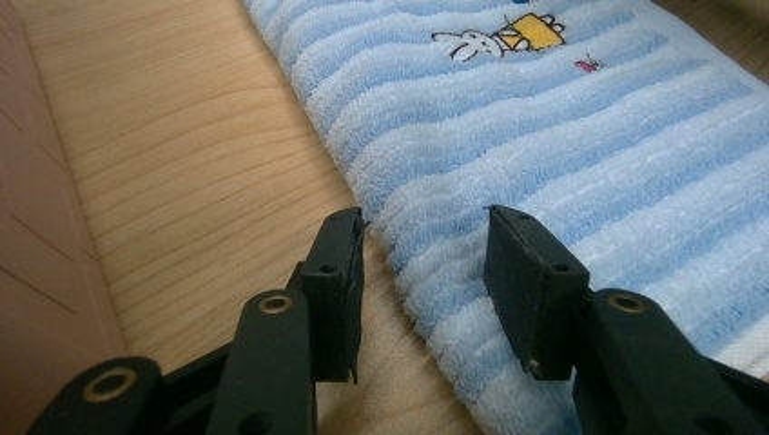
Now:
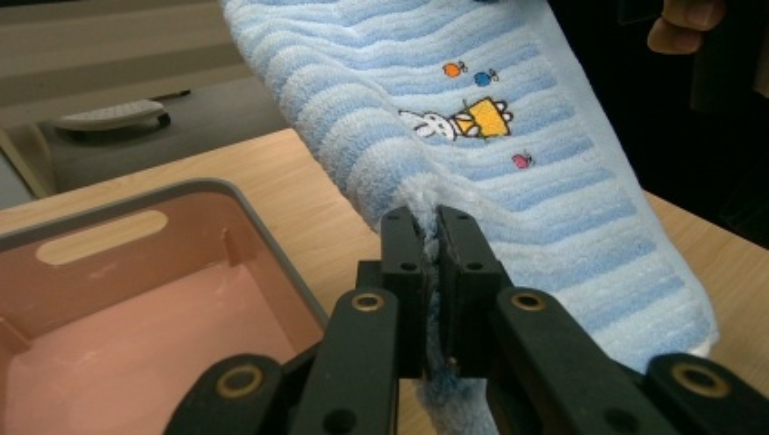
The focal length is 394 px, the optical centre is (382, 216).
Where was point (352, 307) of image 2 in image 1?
on the gripper
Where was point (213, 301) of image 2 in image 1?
out of view
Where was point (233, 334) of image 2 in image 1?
out of view
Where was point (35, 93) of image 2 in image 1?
out of view
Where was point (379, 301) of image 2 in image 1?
on the gripper
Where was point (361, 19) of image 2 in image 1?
out of view
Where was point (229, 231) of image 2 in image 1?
out of view
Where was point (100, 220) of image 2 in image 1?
out of view
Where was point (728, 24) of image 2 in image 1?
out of view
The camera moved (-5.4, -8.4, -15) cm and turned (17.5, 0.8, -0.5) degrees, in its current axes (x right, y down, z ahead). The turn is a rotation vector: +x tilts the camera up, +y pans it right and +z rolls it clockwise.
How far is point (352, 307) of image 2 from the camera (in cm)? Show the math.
Match in image 1: it moves with the camera, so can't triangulate
Depth by eye ≈ 6.8 cm
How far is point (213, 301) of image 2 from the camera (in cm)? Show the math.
Match in image 1: out of view, so can't triangulate
Depth by eye ≈ 32.3 cm
